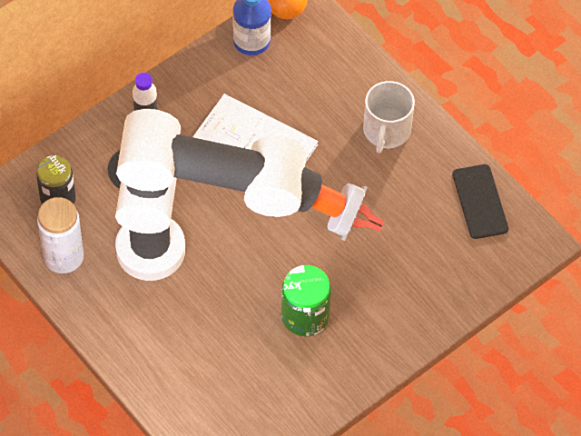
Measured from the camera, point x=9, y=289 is 4.72 m away.
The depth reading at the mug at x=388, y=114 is 4.07 m.
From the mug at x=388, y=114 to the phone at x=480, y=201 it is 0.25 m.
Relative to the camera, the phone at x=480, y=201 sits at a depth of 3.98 m.
